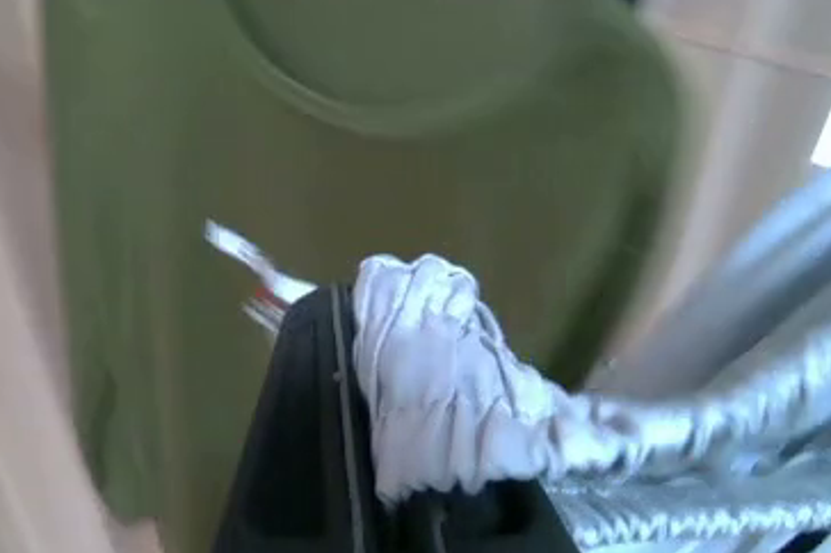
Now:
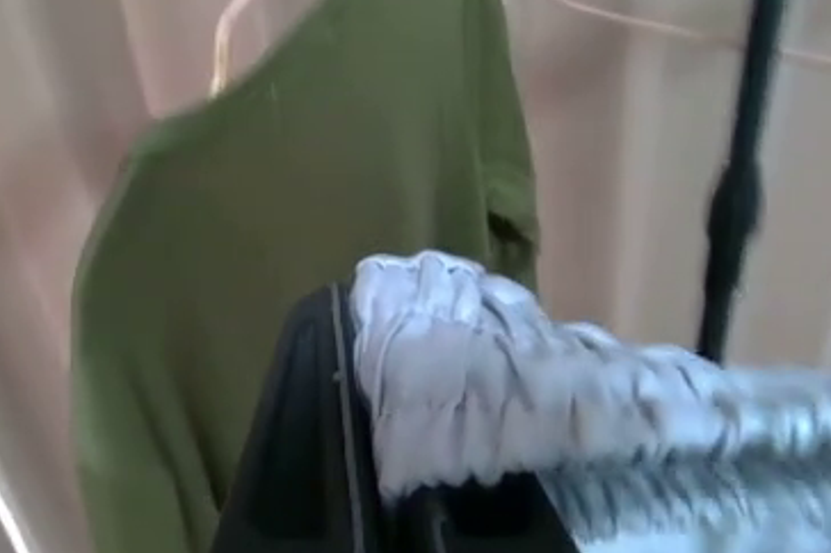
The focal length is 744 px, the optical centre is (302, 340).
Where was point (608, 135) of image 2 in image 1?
hidden
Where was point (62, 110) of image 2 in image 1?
out of view
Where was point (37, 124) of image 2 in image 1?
out of view
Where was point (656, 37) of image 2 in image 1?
out of view
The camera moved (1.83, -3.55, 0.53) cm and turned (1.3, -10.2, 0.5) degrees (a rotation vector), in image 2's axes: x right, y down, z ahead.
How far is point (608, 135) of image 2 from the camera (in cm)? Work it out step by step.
Same point in image 1: hidden, so can't triangulate
Estimated depth: about 71.7 cm
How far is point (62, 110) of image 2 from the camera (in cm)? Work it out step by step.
Same point in image 1: out of view, so can't triangulate
Estimated depth: about 57.7 cm
